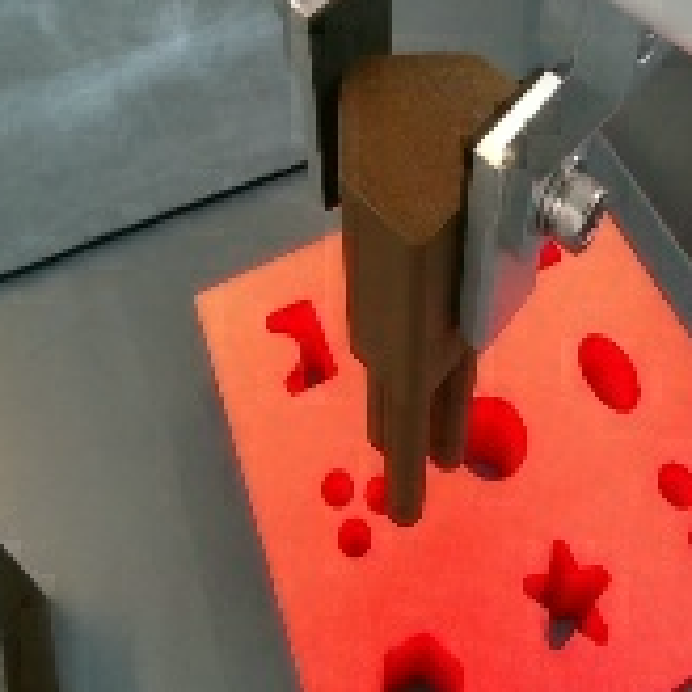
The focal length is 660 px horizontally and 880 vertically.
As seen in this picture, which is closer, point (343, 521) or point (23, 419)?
point (343, 521)

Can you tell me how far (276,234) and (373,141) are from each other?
32.0cm

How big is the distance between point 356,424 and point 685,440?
0.517 ft

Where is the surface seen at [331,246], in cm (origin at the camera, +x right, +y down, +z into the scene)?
(-0.8, -4.1, 36.6)

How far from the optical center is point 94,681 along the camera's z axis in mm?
316

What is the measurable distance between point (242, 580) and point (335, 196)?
0.719ft

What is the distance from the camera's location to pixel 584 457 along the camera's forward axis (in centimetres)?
30.3

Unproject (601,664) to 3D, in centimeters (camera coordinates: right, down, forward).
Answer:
(10.4, 9.8, 26.0)

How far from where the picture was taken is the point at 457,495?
29.7 cm

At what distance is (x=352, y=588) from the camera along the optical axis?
0.280 m

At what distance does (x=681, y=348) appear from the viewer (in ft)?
1.078

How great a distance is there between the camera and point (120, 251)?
440 mm

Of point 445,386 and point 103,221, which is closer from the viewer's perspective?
point 445,386

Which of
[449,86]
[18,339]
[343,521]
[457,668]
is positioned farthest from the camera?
[18,339]

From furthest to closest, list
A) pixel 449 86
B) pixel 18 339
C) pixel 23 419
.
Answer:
pixel 18 339, pixel 23 419, pixel 449 86

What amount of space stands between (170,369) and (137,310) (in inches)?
1.71

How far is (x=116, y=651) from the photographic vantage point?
0.322 metres

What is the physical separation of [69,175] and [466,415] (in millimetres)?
341

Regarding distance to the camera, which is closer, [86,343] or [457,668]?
[457,668]

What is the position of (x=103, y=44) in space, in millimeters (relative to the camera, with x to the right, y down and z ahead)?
(-154, -144, 430)

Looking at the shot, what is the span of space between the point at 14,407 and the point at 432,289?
33.9 cm

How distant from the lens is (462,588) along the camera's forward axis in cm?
27.7

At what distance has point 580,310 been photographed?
13.48 inches
